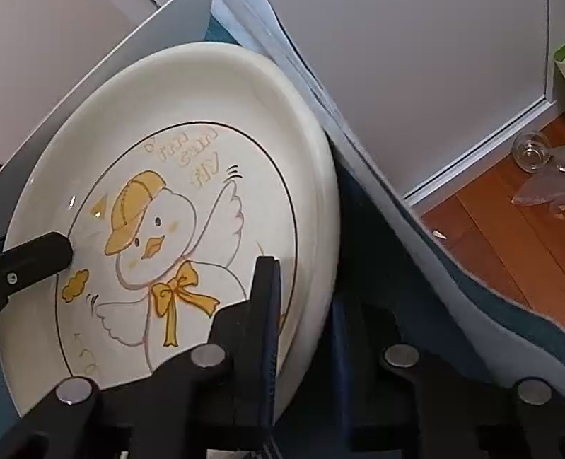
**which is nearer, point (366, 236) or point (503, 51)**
point (366, 236)

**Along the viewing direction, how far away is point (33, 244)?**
17.4 centimetres

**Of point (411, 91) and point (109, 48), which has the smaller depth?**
point (411, 91)

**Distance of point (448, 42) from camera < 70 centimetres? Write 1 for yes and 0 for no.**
1

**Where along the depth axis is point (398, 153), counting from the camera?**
70.0 centimetres

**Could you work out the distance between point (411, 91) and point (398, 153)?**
14.0 centimetres

